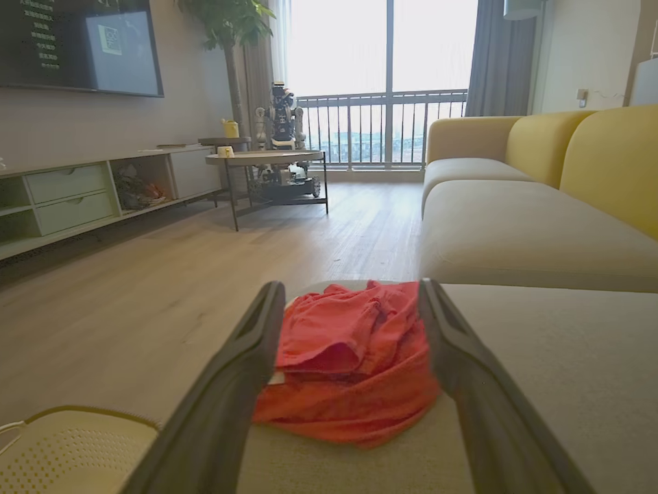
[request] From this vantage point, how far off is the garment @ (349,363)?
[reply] 0.278 metres or so.
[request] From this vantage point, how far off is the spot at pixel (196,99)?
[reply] 3.238 metres or so.
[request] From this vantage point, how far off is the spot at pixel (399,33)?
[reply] 3.700 metres or so.
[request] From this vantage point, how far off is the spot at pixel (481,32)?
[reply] 3.265 metres or so.
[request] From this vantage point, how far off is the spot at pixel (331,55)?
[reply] 4.003 metres or so.
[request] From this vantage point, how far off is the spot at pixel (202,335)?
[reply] 1.149 metres or so.
